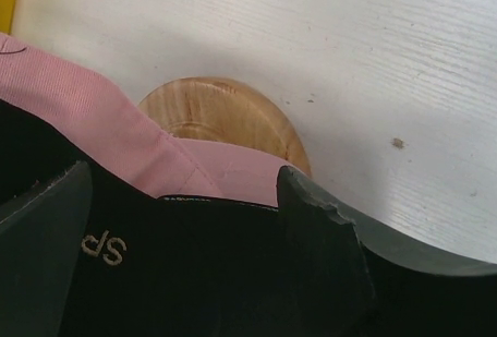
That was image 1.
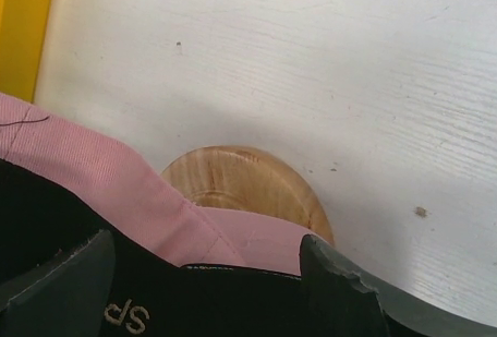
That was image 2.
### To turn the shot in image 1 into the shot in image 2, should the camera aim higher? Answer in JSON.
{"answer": "yes"}

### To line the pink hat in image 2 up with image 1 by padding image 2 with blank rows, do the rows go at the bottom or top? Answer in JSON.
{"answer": "bottom"}

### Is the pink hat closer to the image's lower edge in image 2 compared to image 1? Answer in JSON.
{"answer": "yes"}

